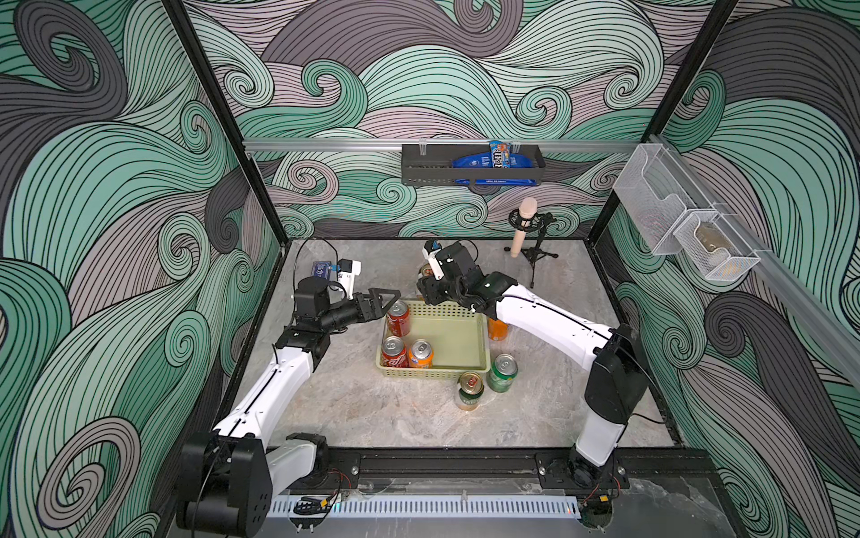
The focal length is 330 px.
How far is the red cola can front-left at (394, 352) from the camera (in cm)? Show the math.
Physical size: about 8.2 cm
Edge pixels: (394, 335), (394, 368)
Apparent size = 368 - 335 = 33 px
Depth = focal length * physical size / apparent size = 330 * 8.2 / 33 = 82.0 cm
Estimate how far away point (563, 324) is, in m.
0.51
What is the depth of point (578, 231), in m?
1.26
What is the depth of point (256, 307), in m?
1.10
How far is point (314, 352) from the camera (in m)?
0.59
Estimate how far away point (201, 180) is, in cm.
83.0
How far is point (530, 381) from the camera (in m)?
0.89
